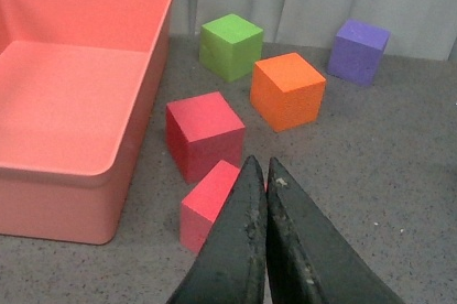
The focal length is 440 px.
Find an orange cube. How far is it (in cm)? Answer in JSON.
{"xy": [287, 88], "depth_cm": 47.6}
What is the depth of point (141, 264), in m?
0.363
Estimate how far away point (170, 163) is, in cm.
45.9
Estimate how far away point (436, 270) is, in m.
0.378
